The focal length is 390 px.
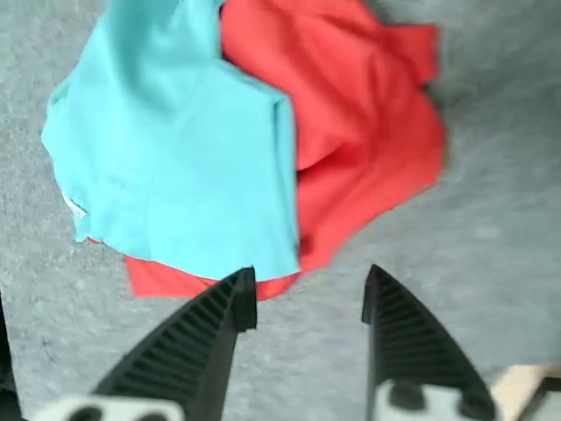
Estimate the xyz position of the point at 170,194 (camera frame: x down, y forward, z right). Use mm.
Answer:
(-10, 221, -61)

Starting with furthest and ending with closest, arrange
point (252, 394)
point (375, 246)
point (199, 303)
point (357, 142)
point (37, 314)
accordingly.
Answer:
point (37, 314) → point (252, 394) → point (375, 246) → point (357, 142) → point (199, 303)

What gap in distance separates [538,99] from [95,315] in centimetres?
35.4

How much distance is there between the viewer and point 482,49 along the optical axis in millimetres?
215

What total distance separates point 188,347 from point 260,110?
0.433 feet

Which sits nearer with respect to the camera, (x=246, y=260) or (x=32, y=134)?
(x=246, y=260)

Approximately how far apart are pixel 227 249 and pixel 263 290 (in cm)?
4.7

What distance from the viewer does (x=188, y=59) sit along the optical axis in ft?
0.707

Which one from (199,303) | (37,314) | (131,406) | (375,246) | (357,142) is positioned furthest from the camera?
(37,314)

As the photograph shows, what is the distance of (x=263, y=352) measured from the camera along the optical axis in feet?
0.935

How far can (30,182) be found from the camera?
1.158 feet

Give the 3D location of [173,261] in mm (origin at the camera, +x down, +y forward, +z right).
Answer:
(32, 250, -66)

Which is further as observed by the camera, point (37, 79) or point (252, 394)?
point (37, 79)

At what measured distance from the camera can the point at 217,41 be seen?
8.23 inches

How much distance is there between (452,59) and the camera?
221 millimetres

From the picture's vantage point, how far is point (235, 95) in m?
0.201

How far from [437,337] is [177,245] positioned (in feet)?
0.575

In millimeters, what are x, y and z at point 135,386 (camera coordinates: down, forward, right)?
(36, 82, -30)

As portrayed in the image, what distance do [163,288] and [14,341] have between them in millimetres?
208

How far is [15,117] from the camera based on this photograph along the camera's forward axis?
13.82 inches

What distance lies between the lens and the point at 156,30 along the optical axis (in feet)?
0.778

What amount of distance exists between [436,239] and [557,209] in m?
0.062

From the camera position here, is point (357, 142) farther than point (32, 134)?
No
